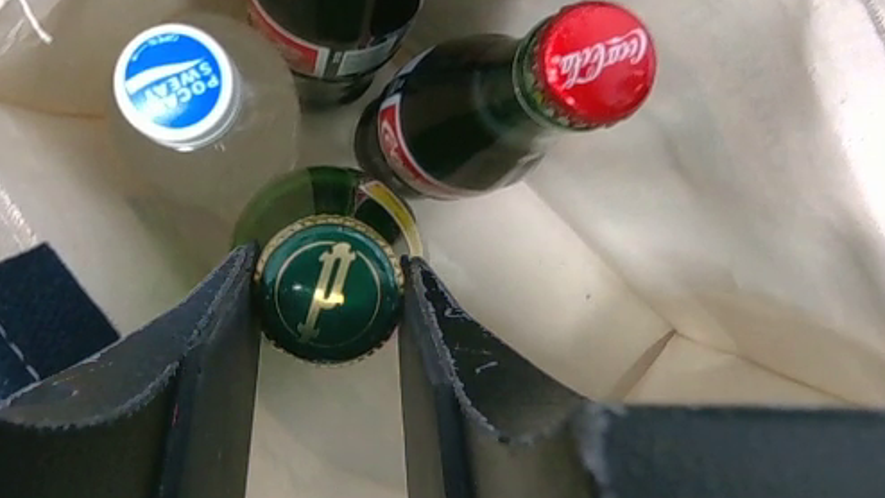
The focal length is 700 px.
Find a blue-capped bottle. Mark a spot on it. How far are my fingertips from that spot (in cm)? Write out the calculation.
Where the fingertips would meet: at (335, 269), depth ≈ 14.9 cm
Blue-capped bottle: at (205, 122), depth ≈ 17.7 cm
Forward = object depth - fingertip depth = 17.7 - 14.9 = 2.8 cm
Right of the fingertips ≈ -3.4 cm
Down from the fingertips ≈ -3.4 cm
Straight-line distance = √(forward² + right² + down²) = √(2.8² + (-3.4)² + (-3.4)²) = 5.6 cm
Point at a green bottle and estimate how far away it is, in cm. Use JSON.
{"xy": [332, 230], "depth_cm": 13.1}
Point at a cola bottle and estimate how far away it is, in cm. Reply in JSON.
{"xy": [470, 113], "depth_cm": 20.3}
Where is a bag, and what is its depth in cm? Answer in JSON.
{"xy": [726, 248], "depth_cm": 29.7}
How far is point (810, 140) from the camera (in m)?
0.207
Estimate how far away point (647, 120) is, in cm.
28.5
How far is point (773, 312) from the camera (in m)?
0.294
